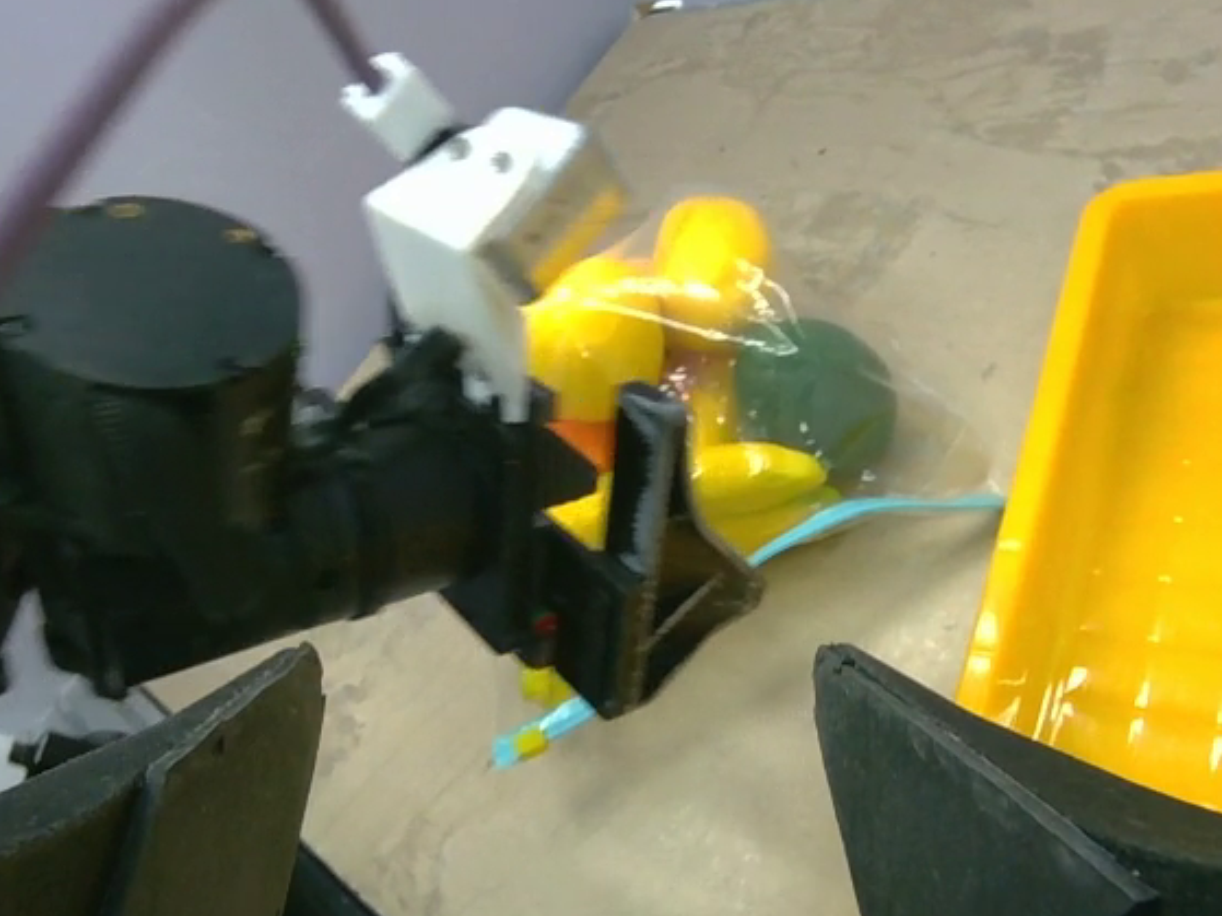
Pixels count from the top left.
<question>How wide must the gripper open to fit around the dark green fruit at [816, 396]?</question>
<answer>8.0 centimetres.</answer>
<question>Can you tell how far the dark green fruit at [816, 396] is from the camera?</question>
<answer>41.4 centimetres.</answer>
